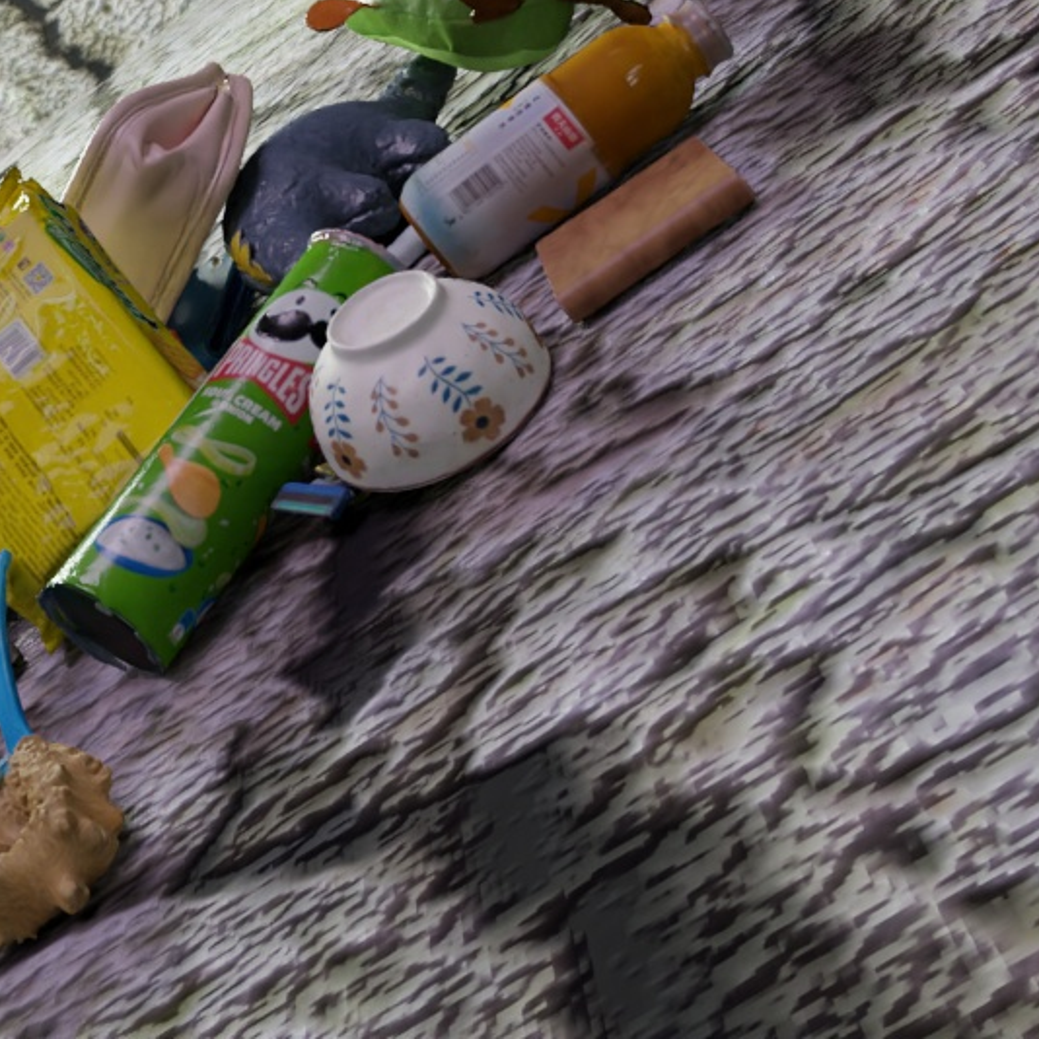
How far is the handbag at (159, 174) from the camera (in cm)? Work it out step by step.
Opposite edges: (242, 74), (137, 294)
Actual size across the view ≈ 16.1 cm
Size in the image = √((242 − 137)² + (294 − 74)²) = 244 px
Focal length ≈ 1790 px
Depth = focal length × actual size ÷ size in the image = 1790 × 16.1 ÷ 244 = 118.1 cm
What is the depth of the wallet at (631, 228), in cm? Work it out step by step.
Opposite edges: (552, 292), (733, 167)
Actual size across the view ≈ 10.6 cm
Size in the image = √((733 − 552)² + (292 − 167)²) = 220 px
Depth = focal length × actual size ÷ size in the image = 1790 × 10.6 ÷ 220 = 86.2 cm
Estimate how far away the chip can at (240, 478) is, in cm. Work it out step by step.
Opposite edges: (387, 252), (88, 653)
Actual size across the view ≈ 24.3 cm
Size in the image = √((387 − 88)² + (653 − 252)²) = 500 px
Depth = focal length × actual size ÷ size in the image = 1790 × 24.3 ÷ 500 = 87.0 cm
